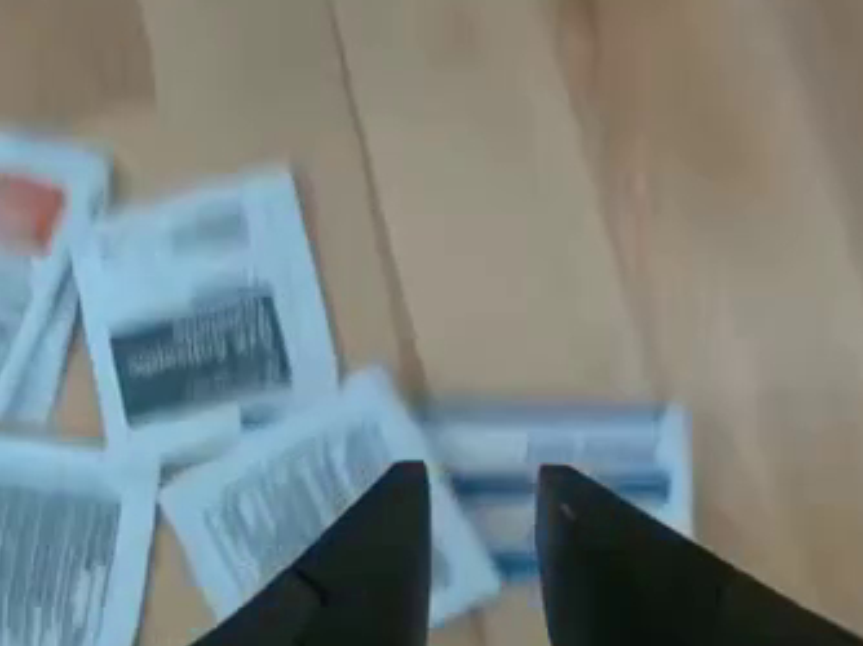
Not the length, the width: how wide is the white packet at column 205, row 313? A rough figure will do. Spell it out.
=> Two inches.
What's the camera depth reading for the white packet at column 205, row 313? A rough figure will do. Spell it out.
=> Seven inches.
